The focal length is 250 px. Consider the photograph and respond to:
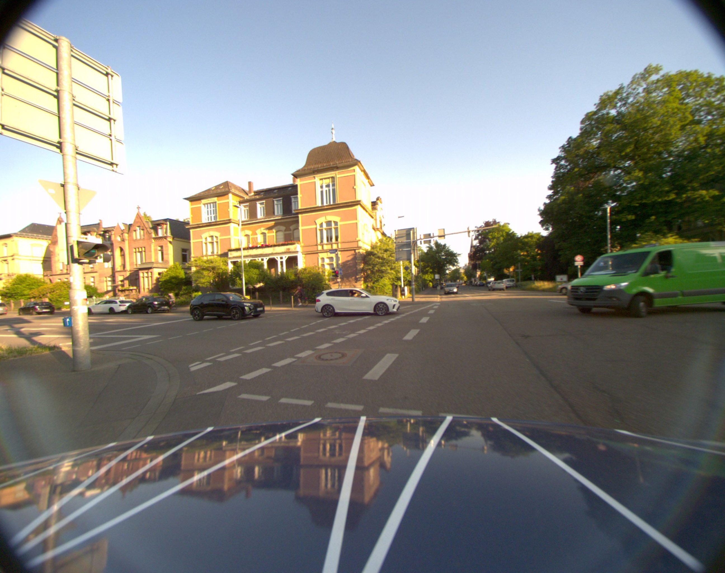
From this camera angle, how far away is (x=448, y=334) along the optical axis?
7971 mm

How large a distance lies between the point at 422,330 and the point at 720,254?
997 cm

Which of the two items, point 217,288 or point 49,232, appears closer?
point 49,232

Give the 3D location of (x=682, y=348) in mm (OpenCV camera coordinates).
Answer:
(6566, 1223, 5250)

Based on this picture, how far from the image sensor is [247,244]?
3408 cm

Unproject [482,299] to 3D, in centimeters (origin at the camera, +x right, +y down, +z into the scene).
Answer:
(977, 84, 2097)

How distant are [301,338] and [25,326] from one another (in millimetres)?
22231

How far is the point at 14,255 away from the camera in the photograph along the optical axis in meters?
47.3

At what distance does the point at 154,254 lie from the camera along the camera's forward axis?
38398 mm

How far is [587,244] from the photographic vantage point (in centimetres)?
3902

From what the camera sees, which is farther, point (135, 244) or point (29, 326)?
point (135, 244)

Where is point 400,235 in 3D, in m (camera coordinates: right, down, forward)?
(3.31, -4.88, 22.98)

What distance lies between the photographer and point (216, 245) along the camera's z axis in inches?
1333

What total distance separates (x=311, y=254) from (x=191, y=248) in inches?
972

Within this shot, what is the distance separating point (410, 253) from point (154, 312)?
23.7 metres

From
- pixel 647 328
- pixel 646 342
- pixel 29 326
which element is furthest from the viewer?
pixel 29 326

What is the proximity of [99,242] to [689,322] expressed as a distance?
63.7 metres

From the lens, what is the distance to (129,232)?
130ft

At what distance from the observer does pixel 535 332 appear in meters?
7.62

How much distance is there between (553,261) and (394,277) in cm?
3578

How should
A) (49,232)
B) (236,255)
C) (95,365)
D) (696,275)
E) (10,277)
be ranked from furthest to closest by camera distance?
(10,277) → (236,255) → (696,275) → (95,365) → (49,232)

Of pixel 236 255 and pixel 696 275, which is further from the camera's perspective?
pixel 236 255

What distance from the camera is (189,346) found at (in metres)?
8.27
